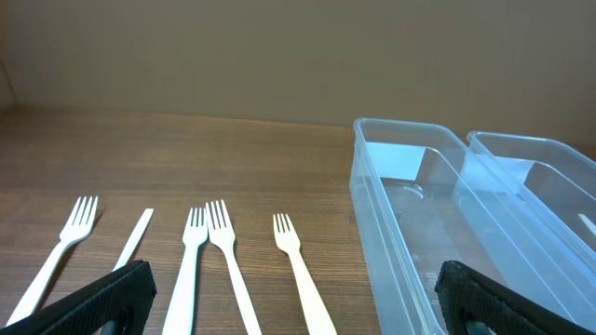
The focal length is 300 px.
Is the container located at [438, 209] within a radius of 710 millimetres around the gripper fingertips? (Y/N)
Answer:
Y.
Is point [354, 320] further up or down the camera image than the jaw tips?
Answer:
Down.
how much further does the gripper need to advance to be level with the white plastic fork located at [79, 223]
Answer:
201 millimetres.
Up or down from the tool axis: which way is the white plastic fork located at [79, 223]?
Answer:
Down.
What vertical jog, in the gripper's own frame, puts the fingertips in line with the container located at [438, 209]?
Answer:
161 millimetres down.
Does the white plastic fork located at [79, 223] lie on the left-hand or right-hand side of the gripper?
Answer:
Left.
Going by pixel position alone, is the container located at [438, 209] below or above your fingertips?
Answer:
Above.
